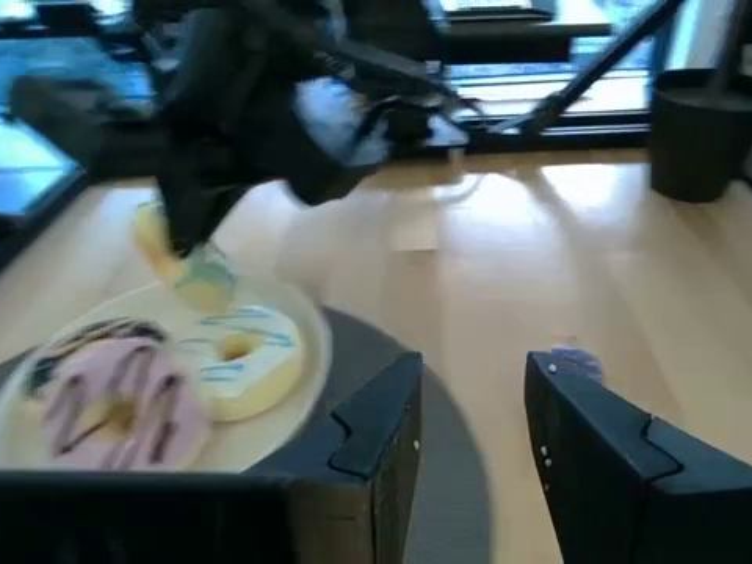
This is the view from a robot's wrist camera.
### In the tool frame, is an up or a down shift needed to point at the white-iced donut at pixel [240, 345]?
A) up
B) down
B)

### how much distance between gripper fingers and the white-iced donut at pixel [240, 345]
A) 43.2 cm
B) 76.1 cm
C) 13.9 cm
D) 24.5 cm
D)

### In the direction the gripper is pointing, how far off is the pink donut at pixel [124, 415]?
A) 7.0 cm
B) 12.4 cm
B)

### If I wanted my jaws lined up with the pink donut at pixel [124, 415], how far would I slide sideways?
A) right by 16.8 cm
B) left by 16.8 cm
B)

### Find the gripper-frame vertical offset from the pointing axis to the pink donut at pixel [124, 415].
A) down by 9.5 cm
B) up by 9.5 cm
A)

